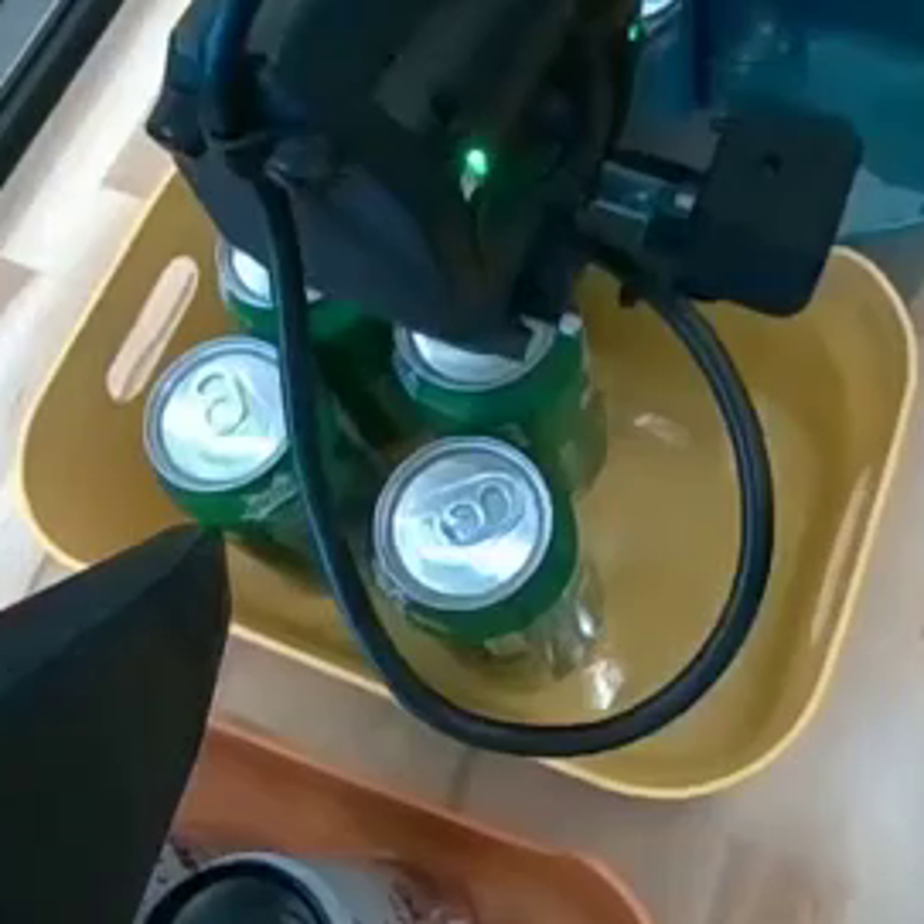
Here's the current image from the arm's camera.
Is it the green soda can at <482, 571> or the yellow bin at <833, 356> that's closer to the camera?
=> green soda can
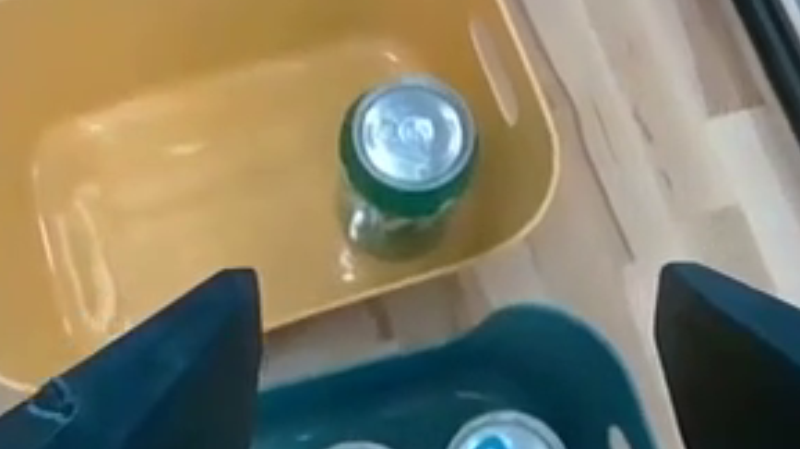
Is it the green can at <411, 142> or the yellow bin at <134, 92> that's closer to the camera?
=> green can
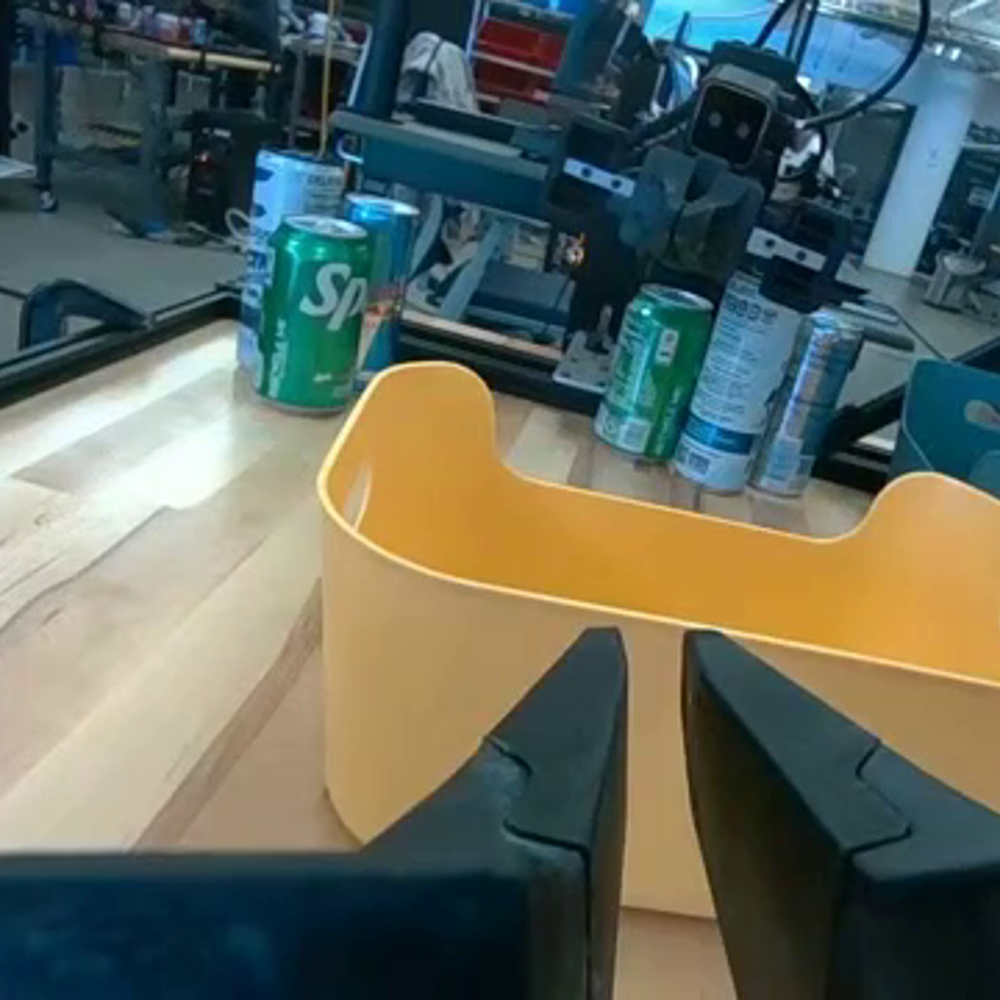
Is it the green can at <662, 345> or the yellow bin at <490, 559> that's closer to the camera?
=> yellow bin
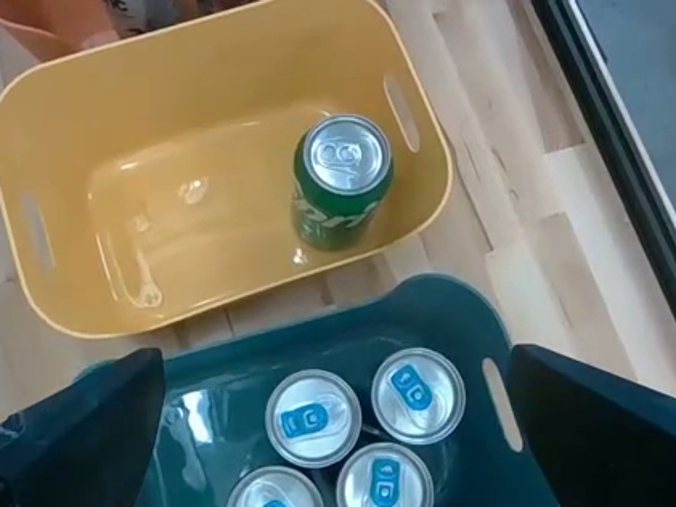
Is it the green can at <344, 158> or the yellow bin at <148, 129> that's closer to the camera?
=> green can
